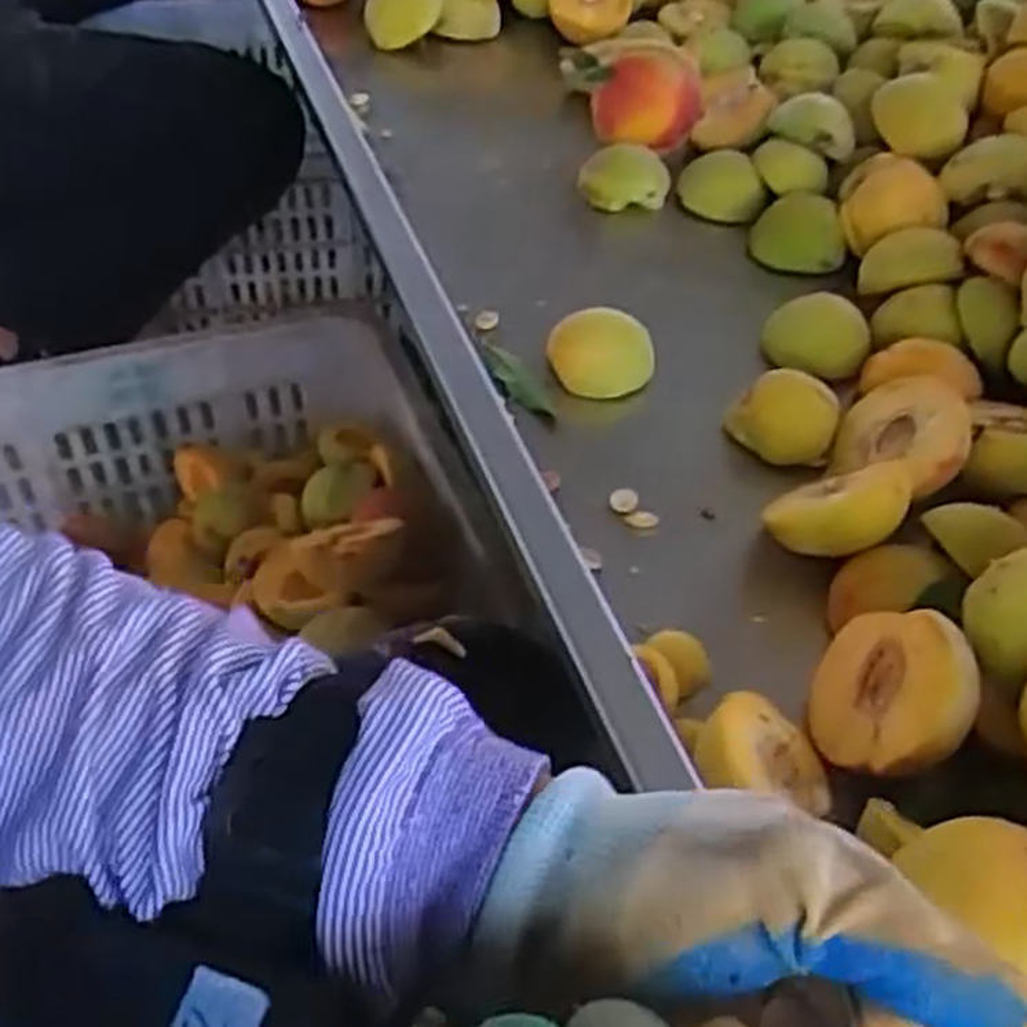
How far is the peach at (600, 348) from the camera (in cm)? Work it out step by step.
Edge pixels: (545, 354), (655, 354)
True size ~ 5.9 cm
Size in the image = 655 - 545 = 110 px
Focal length ~ 1100 px
Depth = focal length * true size / size in the image = 1100 * 5.9 / 110 = 59.0 cm
